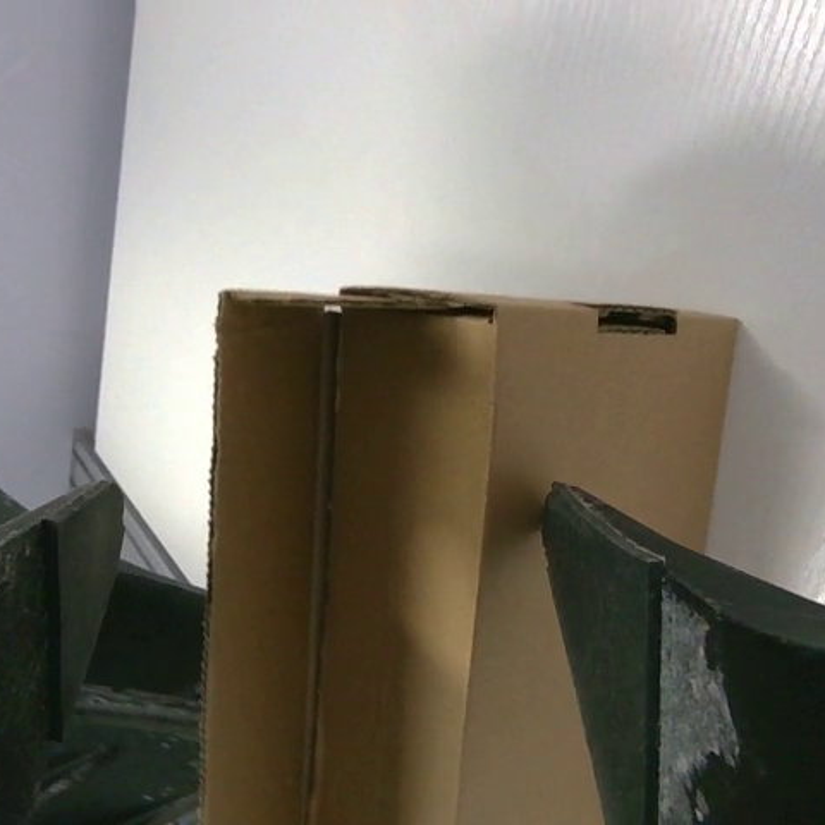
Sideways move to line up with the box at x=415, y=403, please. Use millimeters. right 16 mm
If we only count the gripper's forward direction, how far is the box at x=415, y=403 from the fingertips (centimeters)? 1 cm
